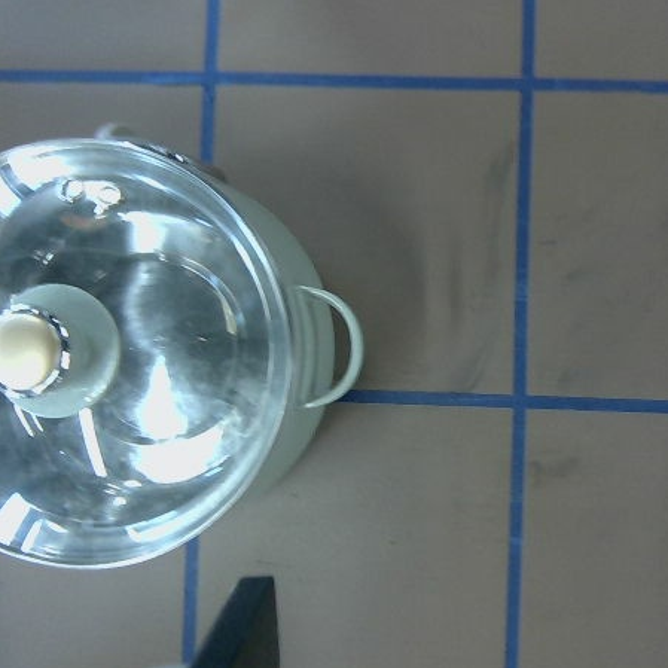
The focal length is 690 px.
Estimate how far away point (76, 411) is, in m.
0.370
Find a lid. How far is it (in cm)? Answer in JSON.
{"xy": [121, 338], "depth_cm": 39.5}
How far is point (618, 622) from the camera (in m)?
0.515
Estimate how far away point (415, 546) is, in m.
0.518
